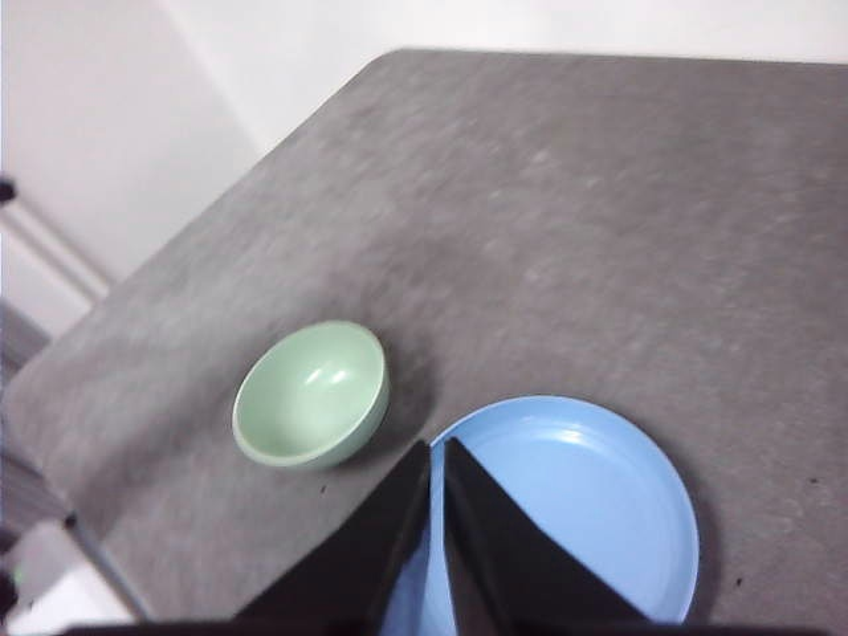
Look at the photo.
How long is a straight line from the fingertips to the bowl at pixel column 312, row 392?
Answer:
Distance is 43.4 cm.
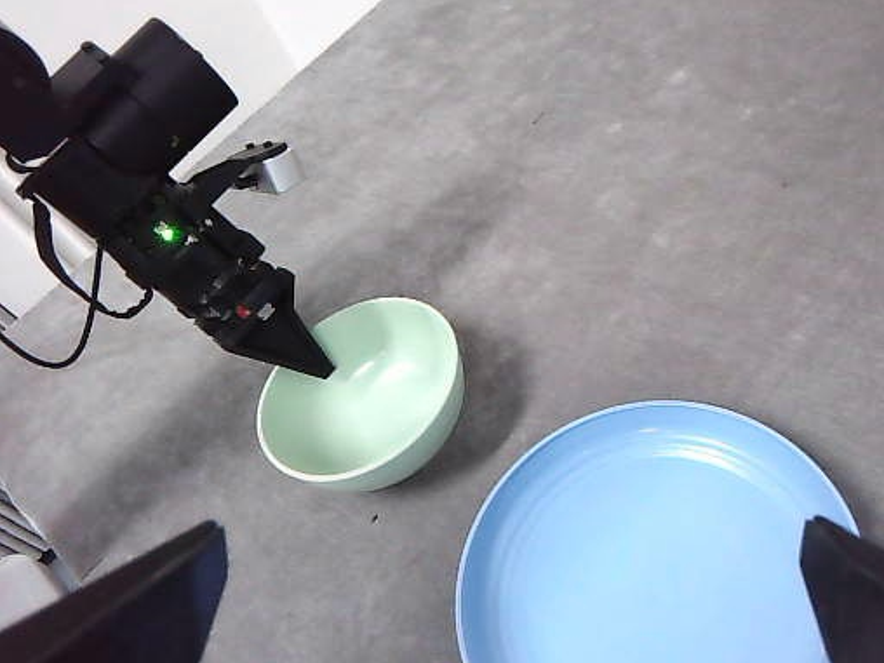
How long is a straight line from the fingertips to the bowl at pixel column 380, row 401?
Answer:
Distance is 40.6 cm.
